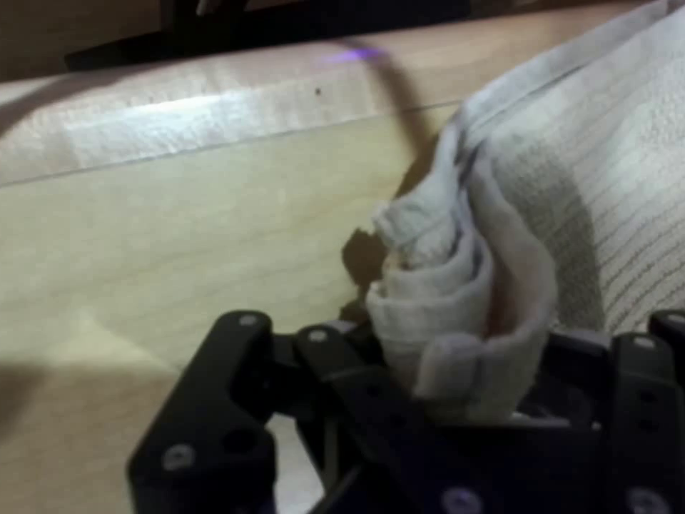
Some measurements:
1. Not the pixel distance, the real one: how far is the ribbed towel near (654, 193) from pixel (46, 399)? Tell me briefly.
Close to 189 millimetres.
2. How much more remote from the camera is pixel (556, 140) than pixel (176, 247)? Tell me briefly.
About 28 millimetres further away.
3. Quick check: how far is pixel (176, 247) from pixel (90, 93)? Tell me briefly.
Approximately 42 millimetres.
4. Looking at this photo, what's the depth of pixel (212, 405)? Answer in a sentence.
It's 98 millimetres away.
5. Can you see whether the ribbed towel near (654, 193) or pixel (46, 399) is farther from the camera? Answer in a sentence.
The farther one is the ribbed towel near (654, 193).
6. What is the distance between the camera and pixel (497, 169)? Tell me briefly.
Looks like 161 millimetres.
